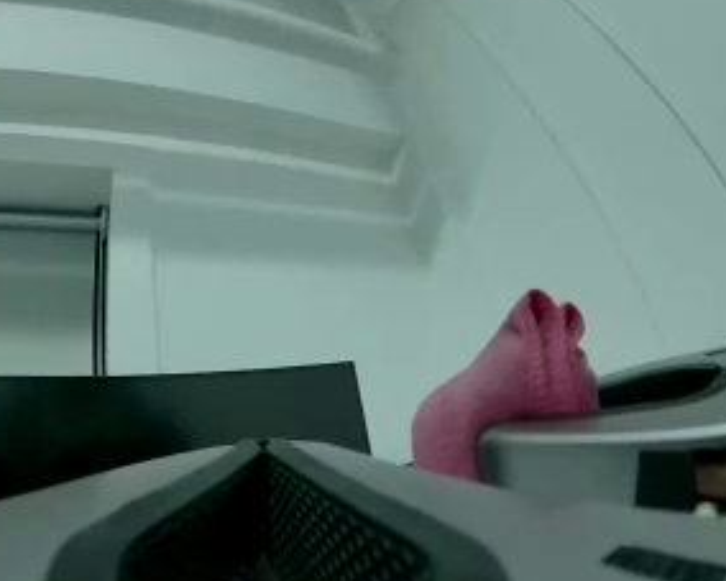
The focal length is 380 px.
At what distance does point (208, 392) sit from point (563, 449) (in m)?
0.39

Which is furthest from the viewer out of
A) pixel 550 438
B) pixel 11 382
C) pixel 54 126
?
pixel 54 126

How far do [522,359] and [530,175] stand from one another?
1.15 m

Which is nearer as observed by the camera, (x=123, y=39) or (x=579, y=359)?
(x=579, y=359)

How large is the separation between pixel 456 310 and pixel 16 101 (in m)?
1.44

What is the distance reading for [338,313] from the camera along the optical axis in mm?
1066

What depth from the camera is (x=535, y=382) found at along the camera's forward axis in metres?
0.14

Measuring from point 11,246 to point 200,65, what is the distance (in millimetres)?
755

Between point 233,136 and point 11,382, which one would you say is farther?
point 233,136

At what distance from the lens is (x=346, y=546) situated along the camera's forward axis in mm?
76

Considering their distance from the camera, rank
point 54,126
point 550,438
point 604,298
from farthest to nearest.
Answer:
point 604,298 > point 54,126 > point 550,438

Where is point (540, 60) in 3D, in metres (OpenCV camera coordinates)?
(0.588, -0.687, 1.088)

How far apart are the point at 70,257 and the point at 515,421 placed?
1.05 meters

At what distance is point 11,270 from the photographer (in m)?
0.70

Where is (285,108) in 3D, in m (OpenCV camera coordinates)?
(-0.218, -0.552, 1.075)

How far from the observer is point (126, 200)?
0.77m

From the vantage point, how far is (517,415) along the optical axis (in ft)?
0.46

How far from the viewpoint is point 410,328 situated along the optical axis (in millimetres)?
1209

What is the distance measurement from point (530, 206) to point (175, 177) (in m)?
1.02

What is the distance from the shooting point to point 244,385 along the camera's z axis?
456 mm

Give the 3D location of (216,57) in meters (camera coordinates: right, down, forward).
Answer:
(-0.421, -0.718, 0.991)

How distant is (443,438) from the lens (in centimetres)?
16.2
